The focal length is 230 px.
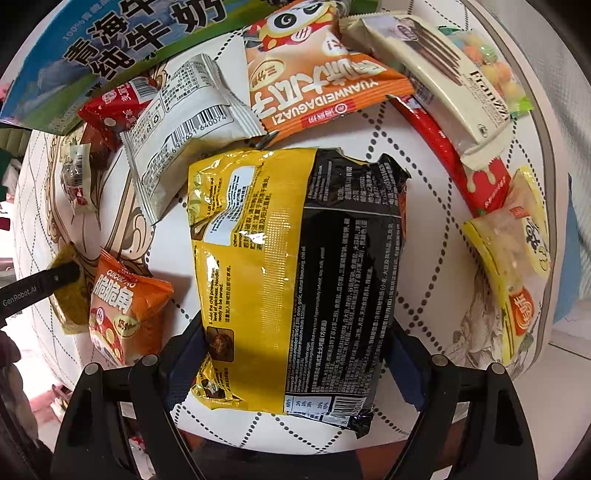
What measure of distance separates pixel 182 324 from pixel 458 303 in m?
0.245

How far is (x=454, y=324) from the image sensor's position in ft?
0.531

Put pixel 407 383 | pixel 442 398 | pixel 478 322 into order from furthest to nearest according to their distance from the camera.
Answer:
pixel 478 322, pixel 407 383, pixel 442 398

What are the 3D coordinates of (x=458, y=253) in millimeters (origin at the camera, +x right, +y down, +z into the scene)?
(142, 4, 161)

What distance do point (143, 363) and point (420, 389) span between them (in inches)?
4.05

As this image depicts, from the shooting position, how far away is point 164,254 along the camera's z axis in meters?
0.174

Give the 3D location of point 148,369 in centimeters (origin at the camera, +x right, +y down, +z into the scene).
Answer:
(-5.5, 4.5, 6.4)

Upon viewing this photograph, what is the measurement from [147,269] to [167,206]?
6.0 cm

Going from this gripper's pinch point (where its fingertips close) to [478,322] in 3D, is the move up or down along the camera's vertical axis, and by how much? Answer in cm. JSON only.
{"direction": "down", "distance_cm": 3.6}

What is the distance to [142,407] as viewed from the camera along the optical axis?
43 mm

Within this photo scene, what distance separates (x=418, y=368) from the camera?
68 mm

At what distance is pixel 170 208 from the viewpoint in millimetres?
172

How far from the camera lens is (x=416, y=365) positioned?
0.070 meters

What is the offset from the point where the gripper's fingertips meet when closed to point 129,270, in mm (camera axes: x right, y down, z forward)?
(-160, -15, 49)

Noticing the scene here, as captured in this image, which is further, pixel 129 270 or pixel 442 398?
pixel 129 270

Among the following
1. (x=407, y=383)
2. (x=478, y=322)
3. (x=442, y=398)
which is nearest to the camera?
(x=442, y=398)

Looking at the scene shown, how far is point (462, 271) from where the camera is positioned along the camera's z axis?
6.34 inches

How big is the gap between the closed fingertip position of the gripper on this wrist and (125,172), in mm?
213

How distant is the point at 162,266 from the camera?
0.175m

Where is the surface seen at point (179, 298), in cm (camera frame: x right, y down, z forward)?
(-9.7, 4.2, 17.4)

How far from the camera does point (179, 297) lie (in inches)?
6.85

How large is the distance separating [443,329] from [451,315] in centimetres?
1.5

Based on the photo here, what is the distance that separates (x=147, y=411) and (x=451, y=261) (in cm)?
21.6

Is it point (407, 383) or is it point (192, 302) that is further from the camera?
point (192, 302)

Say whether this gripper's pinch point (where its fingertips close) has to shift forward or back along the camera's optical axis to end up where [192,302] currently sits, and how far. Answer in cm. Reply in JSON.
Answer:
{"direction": "forward", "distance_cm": 4.4}

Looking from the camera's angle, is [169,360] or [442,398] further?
[169,360]

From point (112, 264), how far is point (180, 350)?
156 mm
